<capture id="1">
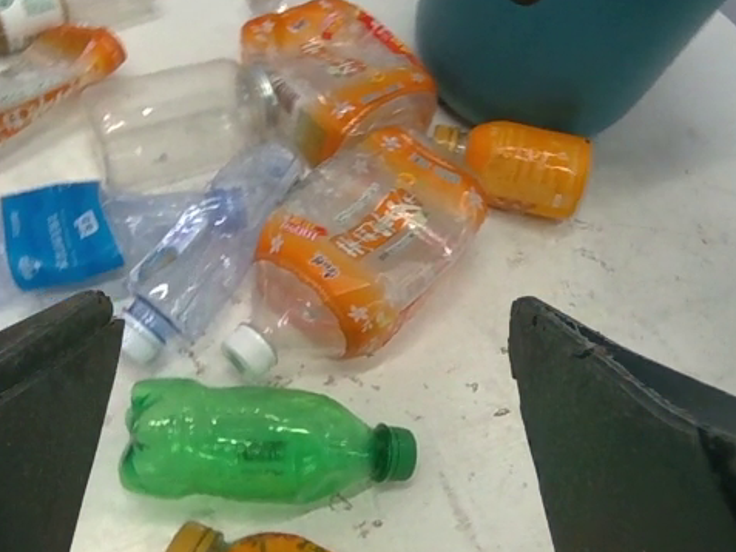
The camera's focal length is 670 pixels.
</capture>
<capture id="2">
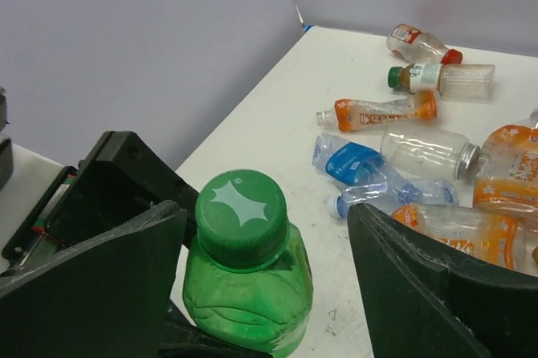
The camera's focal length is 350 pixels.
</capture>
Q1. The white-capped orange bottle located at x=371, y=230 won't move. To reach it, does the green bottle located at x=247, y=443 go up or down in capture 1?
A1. up

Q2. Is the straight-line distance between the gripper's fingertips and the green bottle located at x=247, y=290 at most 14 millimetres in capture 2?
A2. no

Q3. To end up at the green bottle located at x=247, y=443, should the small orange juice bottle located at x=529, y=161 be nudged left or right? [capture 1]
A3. left

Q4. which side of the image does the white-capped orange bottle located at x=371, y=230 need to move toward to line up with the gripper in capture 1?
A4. left

